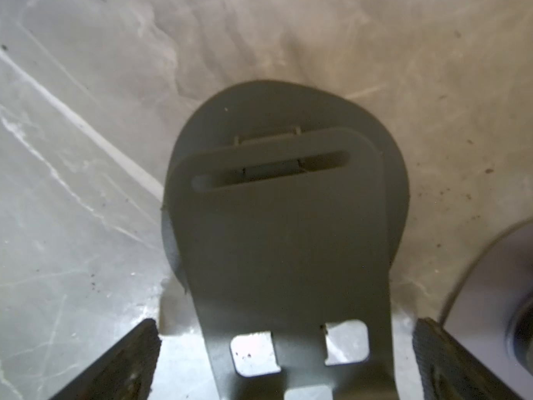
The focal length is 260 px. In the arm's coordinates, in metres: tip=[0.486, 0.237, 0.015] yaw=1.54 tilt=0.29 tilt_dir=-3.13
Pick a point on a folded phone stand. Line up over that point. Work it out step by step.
Folded phone stand: pixel (280, 232)
Where the gripper would land: (283, 334)
Gap right in the image ≈ 0.000 m
Gap up in the image ≈ 0.042 m
Image right, in the arm's axes = (cos(yaw), sin(yaw)) = (cos(1.54), sin(1.54)) = (0.031, 1.000)
Image up, in the arm's axes = (-sin(yaw), cos(yaw)) = (-1.000, 0.031)
Move = gap right × image right + gap up × image up = 0.000 × (0.031, 1.000) + 0.042 × (-1.000, 0.031) = (-0.042, 0.001) m
Target = tip + move = (0.486, 0.237) + (-0.042, 0.001) = (0.444, 0.238) m
Length of the move = √((-0.042)² + 0.001²) = 0.042 m
Lined up before moving (within 0.02 m)? 0.042 ≥ 0.02, so no
